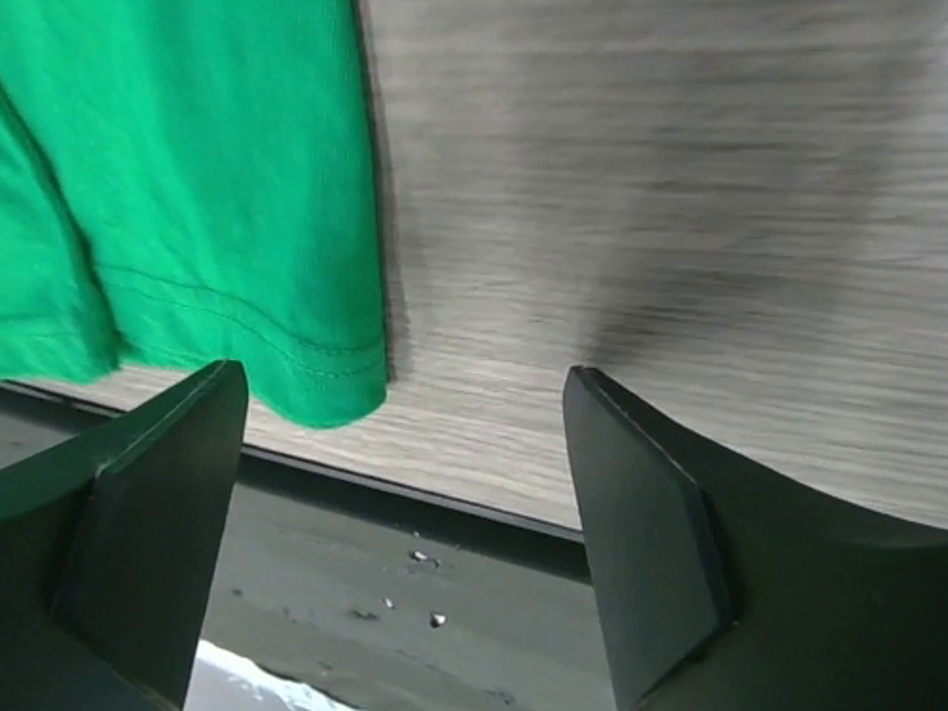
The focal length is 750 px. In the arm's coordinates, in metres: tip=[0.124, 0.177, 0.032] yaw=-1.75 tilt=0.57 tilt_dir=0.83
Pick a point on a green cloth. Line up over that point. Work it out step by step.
Green cloth: at (84, 48)
Going straight down, the gripper lands at: (447, 327)
Gap right in the picture ≈ -0.088 m
Gap up in the picture ≈ 0.051 m
Picture right, in the arm's axes = (cos(yaw), sin(yaw)) = (cos(-1.75), sin(-1.75)) = (-0.178, -0.984)
Picture up, in the arm's axes = (-sin(yaw), cos(yaw)) = (0.984, -0.178)
Move = gap right × picture right + gap up × picture up = -0.088 × (-0.178, -0.984) + 0.051 × (0.984, -0.178) = (0.066, 0.078) m
New position = tip + move = (0.124, 0.177) + (0.066, 0.078) = (0.190, 0.255) m
Distance to move = √(0.066² + 0.078²) = 0.102 m
Lined up already (within 0.02 m)? 0.102 ≥ 0.02, so no
